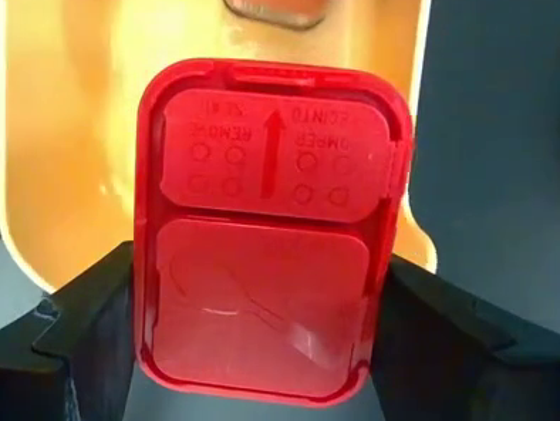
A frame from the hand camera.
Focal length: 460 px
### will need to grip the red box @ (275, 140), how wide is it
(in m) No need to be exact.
0.05

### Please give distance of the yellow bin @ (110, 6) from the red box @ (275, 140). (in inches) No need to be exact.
6

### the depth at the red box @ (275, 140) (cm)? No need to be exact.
8

